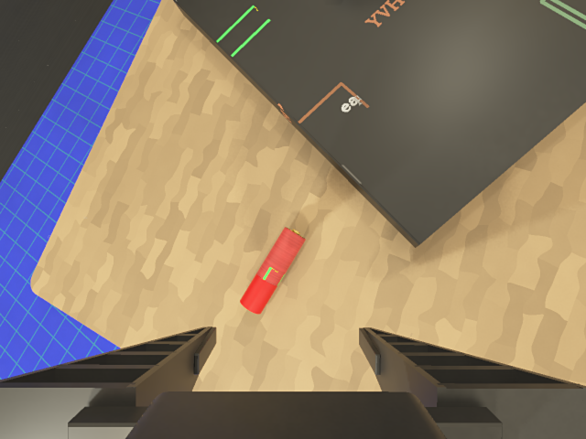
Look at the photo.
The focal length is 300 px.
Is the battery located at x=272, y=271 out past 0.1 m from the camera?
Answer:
yes
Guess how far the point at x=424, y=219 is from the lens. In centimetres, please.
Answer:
approximately 14.9 cm
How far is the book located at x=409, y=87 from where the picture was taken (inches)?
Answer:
approximately 6.4 in
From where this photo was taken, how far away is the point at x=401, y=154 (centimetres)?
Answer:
approximately 15.8 cm
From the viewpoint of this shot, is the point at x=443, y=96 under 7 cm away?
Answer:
no
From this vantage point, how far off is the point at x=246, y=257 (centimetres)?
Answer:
approximately 18.5 cm
